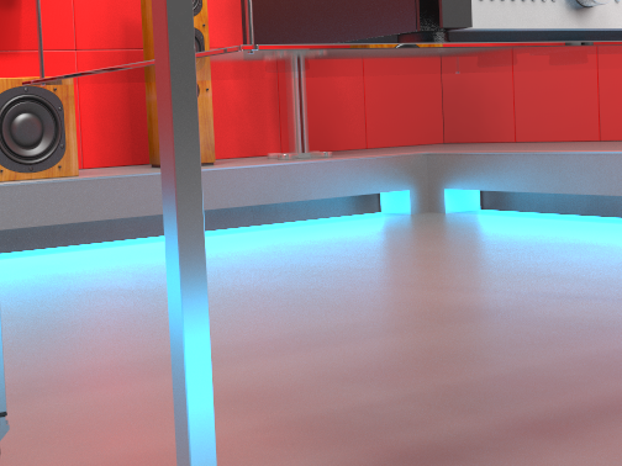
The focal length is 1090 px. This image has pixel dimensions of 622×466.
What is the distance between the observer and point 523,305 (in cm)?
236

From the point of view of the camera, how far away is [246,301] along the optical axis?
2544 mm

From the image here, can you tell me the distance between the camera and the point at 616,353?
1877 mm

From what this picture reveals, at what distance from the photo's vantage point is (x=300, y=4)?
1.23m

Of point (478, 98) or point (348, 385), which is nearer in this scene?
point (348, 385)

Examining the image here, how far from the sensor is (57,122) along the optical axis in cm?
382

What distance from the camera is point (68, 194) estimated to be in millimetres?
3677

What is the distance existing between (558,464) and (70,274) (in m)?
2.08

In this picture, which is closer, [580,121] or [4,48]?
[4,48]

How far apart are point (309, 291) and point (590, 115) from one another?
263 cm

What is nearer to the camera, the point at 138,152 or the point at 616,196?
the point at 616,196

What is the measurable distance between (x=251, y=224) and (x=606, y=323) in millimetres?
2359

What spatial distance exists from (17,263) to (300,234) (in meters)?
1.03

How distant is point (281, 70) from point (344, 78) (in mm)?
4022

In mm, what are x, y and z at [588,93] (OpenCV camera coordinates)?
(1208, -615, 4877)

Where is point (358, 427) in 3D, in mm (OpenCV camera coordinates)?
(62, 260, 1489)

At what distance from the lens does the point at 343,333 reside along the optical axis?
6.97ft

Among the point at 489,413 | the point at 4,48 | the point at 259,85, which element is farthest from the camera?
the point at 259,85

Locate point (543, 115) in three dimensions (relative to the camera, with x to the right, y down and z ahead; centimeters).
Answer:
(106, -54, 510)

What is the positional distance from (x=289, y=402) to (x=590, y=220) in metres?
2.62

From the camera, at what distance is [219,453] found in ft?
4.57

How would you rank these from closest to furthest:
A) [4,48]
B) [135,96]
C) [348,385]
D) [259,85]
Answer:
[348,385], [4,48], [135,96], [259,85]

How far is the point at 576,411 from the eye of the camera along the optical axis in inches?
60.4
